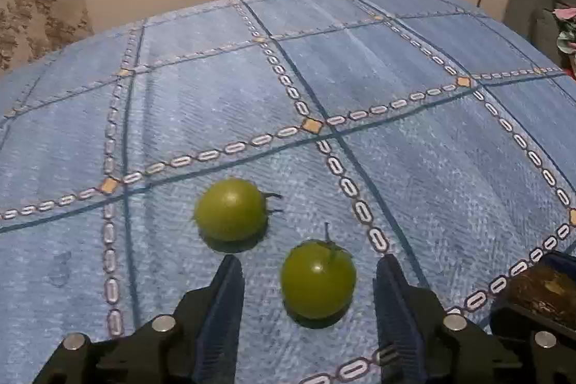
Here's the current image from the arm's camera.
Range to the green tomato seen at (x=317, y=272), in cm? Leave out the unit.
10.7
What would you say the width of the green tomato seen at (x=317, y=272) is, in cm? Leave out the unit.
2.7
